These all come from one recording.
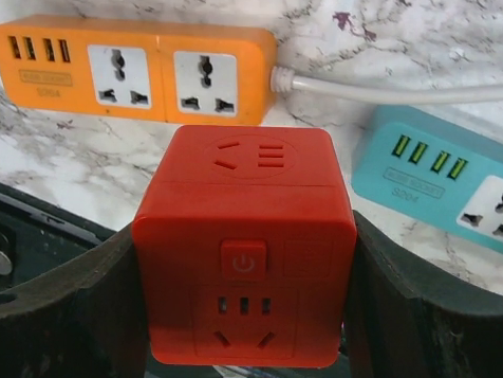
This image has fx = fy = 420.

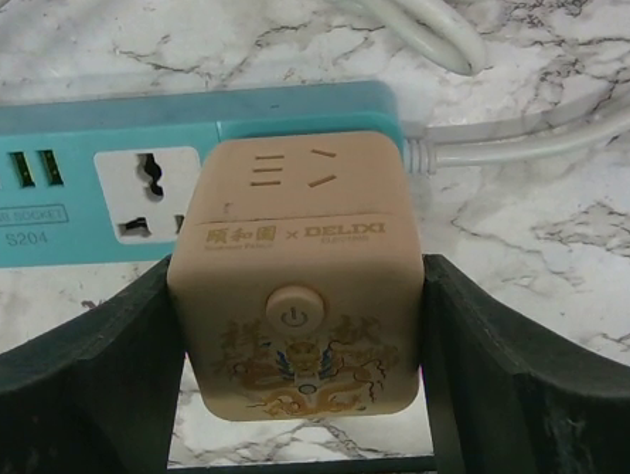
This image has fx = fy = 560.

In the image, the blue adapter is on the left.
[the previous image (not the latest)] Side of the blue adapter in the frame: right.
